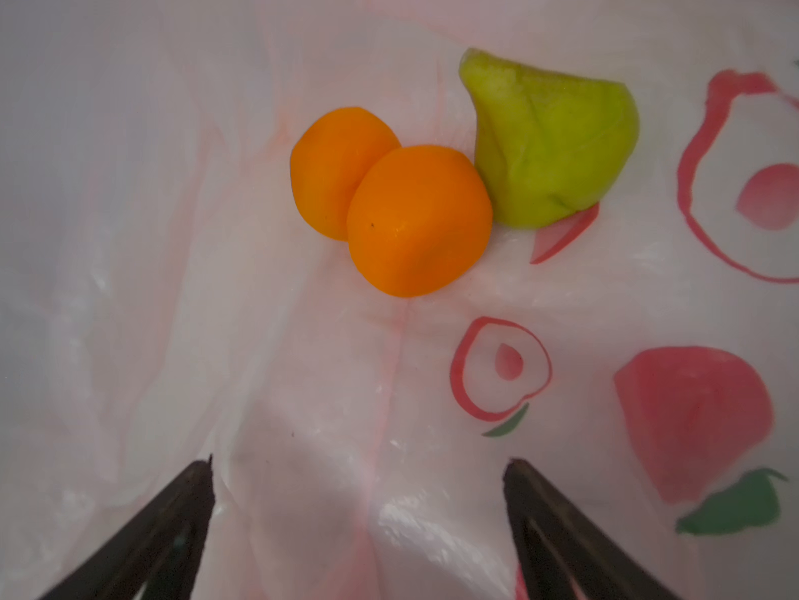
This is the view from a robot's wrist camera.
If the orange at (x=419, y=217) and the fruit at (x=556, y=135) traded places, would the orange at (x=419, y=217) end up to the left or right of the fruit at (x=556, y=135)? Right.
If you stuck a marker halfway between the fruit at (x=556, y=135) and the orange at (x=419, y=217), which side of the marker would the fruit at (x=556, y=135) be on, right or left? Right.
